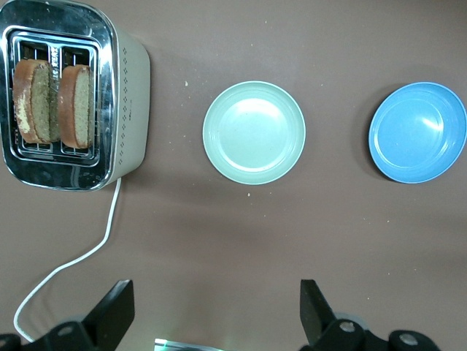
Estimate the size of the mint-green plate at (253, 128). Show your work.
Real span ≈ 19.8 cm
Edge pixels: (254, 81), (254, 184)
Apparent span = 184 − 81 = 103 px
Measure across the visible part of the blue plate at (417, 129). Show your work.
Real span ≈ 19.7 cm
Edge pixels: (418, 82), (418, 182)
Apparent span = 182 − 82 = 100 px
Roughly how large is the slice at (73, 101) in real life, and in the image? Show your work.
Real span ≈ 9.8 cm
Edge pixels: (72, 66), (76, 148)
Apparent span = √((76 − 72)² + (148 − 66)²) = 82 px
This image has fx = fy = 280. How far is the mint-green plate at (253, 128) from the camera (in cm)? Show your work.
Distance from the camera = focal length × real span ÷ apparent span = 280 × 19.8 ÷ 103 = 53.8 cm
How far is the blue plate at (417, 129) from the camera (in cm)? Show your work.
Distance from the camera = focal length × real span ÷ apparent span = 280 × 19.7 ÷ 100 = 55.2 cm
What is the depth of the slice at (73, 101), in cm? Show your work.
Distance from the camera = focal length × real span ÷ apparent span = 280 × 9.8 ÷ 82 = 33.5 cm
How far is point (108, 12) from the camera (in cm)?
51.5
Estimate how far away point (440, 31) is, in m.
0.538
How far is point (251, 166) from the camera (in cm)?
57.5
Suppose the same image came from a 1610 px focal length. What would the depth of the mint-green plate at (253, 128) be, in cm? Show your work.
Distance from the camera = focal length × real span ÷ apparent span = 1610 × 19.8 ÷ 103 = 309.5 cm
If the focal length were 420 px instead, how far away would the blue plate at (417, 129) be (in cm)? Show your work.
Distance from the camera = focal length × real span ÷ apparent span = 420 × 19.7 ÷ 100 = 82.7 cm
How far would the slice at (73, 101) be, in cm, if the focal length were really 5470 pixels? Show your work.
Distance from the camera = focal length × real span ÷ apparent span = 5470 × 9.8 ÷ 82 = 653.7 cm
